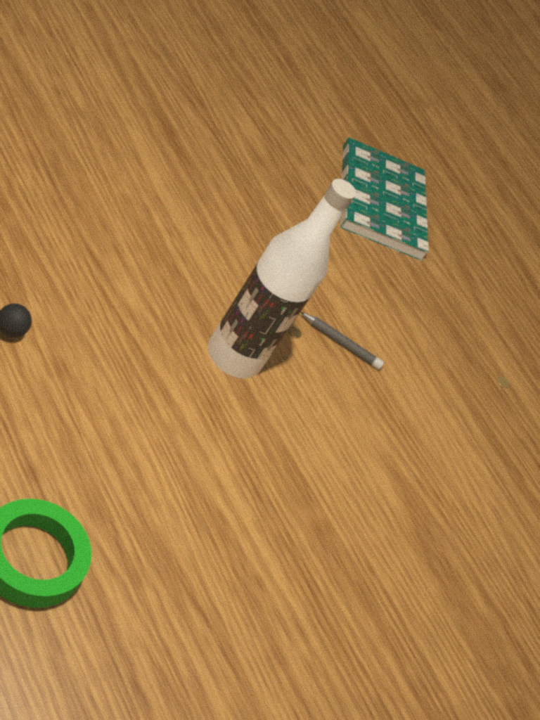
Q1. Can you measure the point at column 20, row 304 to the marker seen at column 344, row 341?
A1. Approximately 0.46 meters.

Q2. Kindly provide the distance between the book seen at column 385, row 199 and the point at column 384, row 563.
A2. Approximately 0.66 meters.

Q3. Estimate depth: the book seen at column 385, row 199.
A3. Approximately 1.90 meters.

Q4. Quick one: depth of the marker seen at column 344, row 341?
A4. Approximately 1.66 meters.

